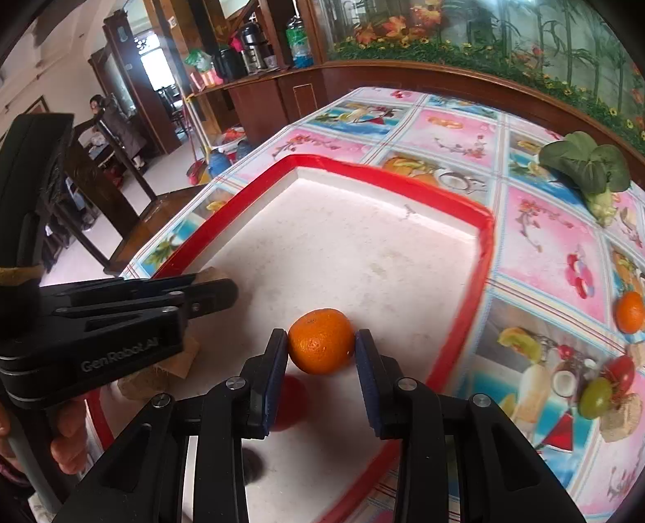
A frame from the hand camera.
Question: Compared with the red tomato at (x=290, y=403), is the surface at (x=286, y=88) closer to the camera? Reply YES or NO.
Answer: NO

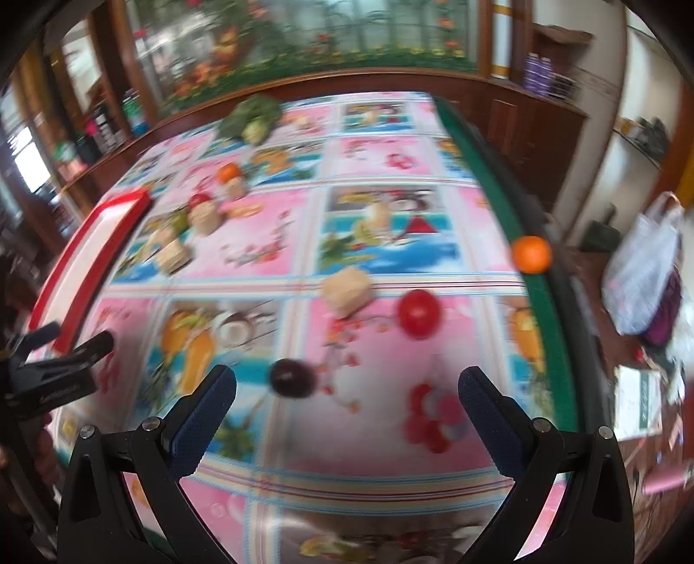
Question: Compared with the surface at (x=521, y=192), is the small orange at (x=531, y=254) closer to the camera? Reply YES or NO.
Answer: YES

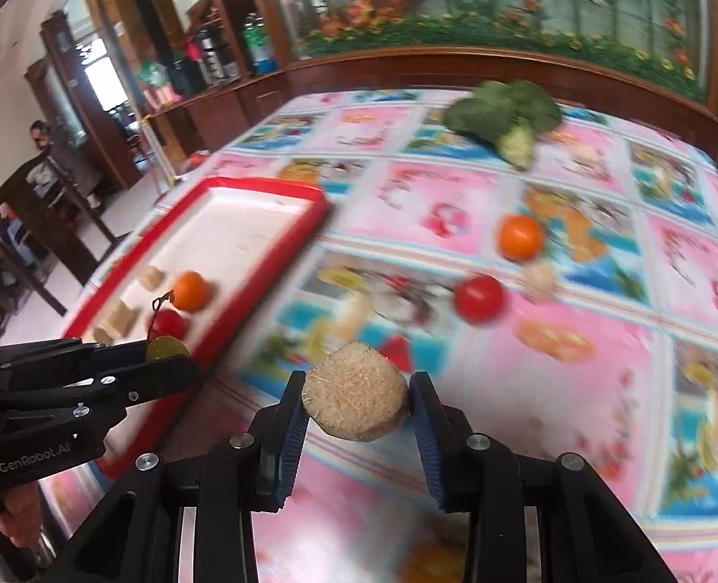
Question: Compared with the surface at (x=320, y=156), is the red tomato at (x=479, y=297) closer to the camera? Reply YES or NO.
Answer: YES

